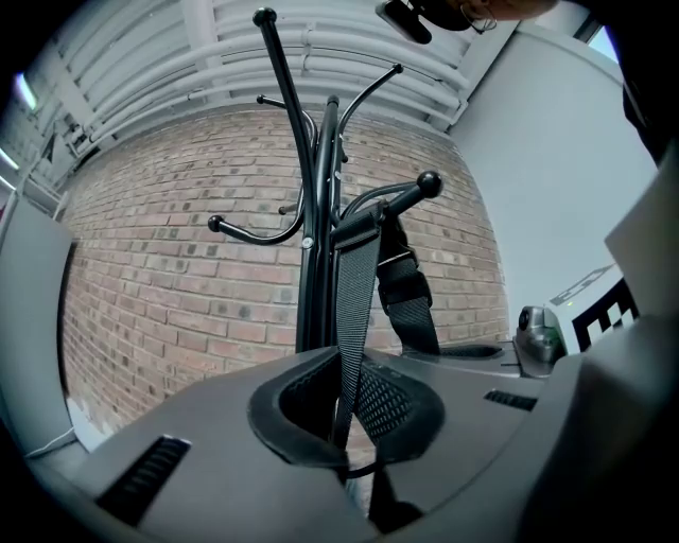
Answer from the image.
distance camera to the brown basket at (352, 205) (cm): brown basket not found
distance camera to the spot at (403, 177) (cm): 65.0
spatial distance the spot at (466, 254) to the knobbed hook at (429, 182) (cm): 70.8
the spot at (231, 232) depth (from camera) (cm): 16.4
